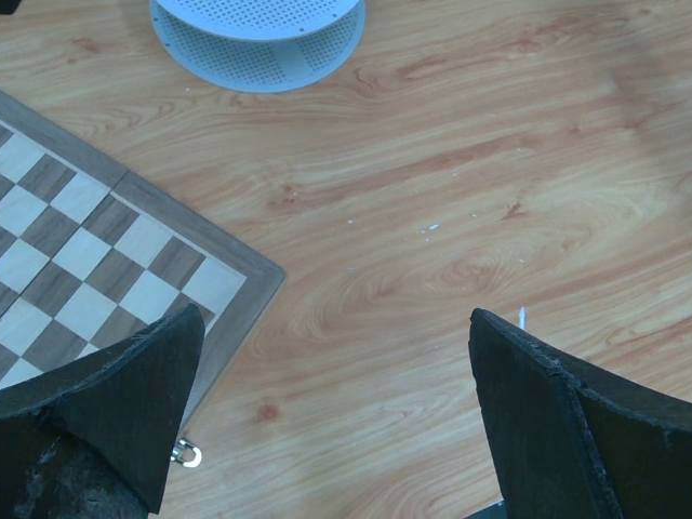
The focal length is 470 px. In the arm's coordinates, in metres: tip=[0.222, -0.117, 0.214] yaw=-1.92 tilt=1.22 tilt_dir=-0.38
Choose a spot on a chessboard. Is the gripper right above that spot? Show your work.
Chessboard: at (34, 249)
Where the gripper would land: (312, 377)
Offset right in the picture ≈ -0.198 m
Offset up in the picture ≈ 0.081 m
Picture right, in the arm's axes = (cos(yaw), sin(yaw)) = (cos(-1.92), sin(-1.92)) = (-0.342, -0.940)
Picture up, in the arm's axes = (-sin(yaw), cos(yaw)) = (0.940, -0.342)
Move = offset right * picture right + offset up * picture up = -0.198 * (-0.342, -0.940) + 0.081 * (0.940, -0.342) = (0.144, 0.158) m
New position = tip + move = (0.222, -0.117) + (0.144, 0.158) = (0.366, 0.041) m
Distance to move = sqrt(0.144^2 + 0.158^2) = 0.214 m
Lined up (within 0.02 m)? 0.214 >= 0.02, so no
